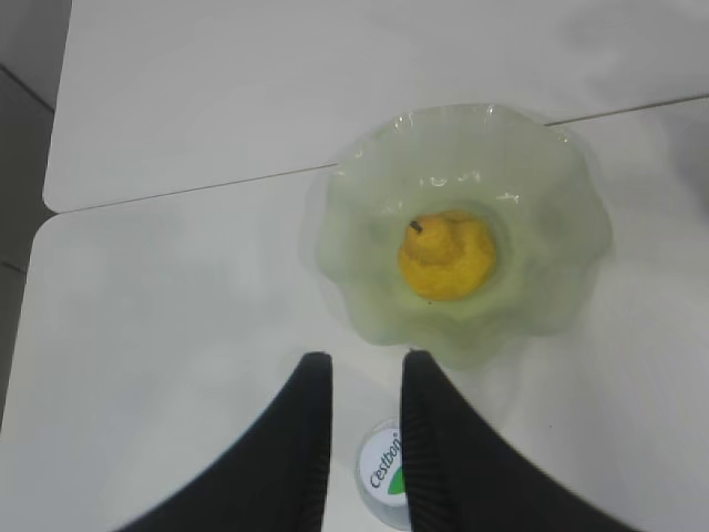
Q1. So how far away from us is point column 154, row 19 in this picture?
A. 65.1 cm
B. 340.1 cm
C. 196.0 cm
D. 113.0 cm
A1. A

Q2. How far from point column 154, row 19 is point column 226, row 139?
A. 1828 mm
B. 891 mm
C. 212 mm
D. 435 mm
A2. C

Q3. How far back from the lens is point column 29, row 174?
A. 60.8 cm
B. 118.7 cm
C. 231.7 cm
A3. B

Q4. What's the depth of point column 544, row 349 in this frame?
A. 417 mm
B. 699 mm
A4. A

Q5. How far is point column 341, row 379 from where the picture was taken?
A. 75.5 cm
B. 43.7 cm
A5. B

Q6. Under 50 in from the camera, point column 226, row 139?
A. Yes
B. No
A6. A

